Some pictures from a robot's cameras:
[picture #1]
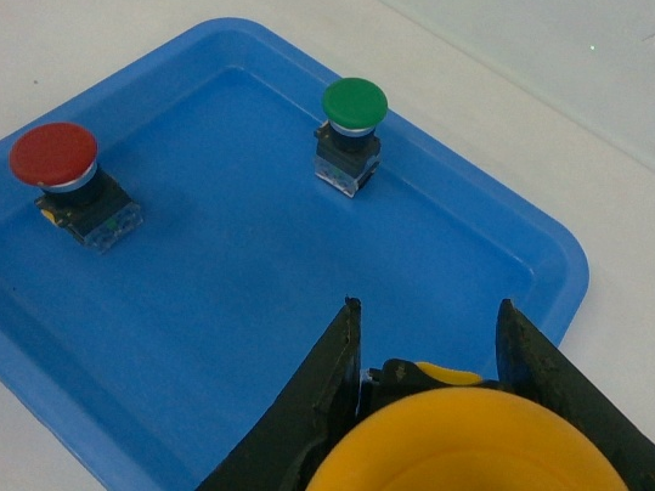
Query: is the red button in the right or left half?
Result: left
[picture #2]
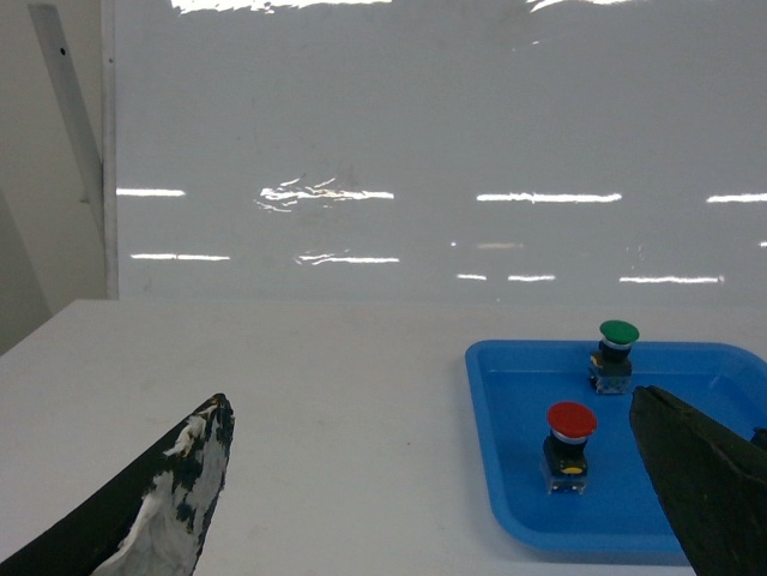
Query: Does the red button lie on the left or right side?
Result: right
